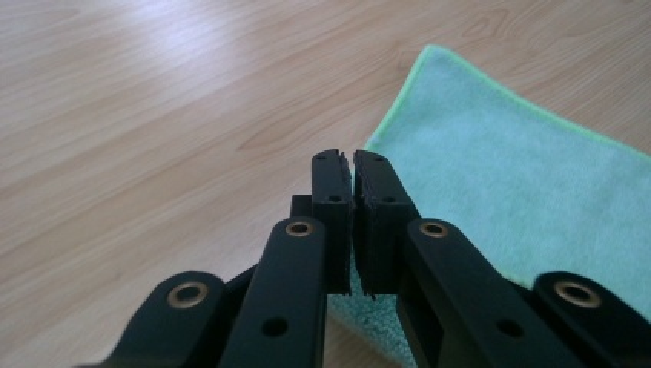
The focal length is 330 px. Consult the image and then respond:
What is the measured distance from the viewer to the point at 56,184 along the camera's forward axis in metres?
0.17

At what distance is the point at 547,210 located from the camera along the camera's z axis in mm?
185

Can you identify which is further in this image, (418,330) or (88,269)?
(88,269)

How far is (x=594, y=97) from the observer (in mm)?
234

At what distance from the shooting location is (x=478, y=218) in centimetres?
17.9

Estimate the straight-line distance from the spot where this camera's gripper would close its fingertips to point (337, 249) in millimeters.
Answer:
30

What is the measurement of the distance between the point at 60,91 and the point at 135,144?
66mm

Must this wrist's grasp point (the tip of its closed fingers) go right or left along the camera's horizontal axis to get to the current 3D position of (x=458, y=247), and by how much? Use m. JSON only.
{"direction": "right", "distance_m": 0.024}

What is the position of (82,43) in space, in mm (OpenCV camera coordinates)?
(-163, -94, 221)

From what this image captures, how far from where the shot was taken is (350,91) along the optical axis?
0.716 feet

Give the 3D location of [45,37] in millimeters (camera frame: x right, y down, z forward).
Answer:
(-187, -98, 221)

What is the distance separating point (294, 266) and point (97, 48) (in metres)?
0.24

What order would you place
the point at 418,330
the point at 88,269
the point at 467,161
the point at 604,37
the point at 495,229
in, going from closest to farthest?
1. the point at 418,330
2. the point at 88,269
3. the point at 495,229
4. the point at 467,161
5. the point at 604,37

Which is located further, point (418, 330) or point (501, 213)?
point (501, 213)

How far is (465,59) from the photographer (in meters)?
0.24

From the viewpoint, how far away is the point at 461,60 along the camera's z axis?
0.760 feet

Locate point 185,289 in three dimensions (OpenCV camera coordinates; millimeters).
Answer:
(-27, 20, 63)

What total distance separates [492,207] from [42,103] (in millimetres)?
266

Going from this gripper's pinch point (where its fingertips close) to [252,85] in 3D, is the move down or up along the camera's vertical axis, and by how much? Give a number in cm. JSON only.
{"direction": "up", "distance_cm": 5.9}

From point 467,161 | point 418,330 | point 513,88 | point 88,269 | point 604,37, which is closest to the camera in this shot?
point 418,330

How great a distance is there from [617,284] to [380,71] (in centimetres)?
18.1

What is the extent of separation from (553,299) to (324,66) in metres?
0.20

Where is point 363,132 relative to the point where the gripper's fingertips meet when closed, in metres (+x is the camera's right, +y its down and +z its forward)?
(0.018, -0.027, 0.095)

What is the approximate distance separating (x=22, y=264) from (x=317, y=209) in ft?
0.50

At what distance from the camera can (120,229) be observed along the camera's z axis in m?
0.16

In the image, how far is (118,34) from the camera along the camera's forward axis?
0.749 feet

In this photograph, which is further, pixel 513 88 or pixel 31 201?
pixel 513 88
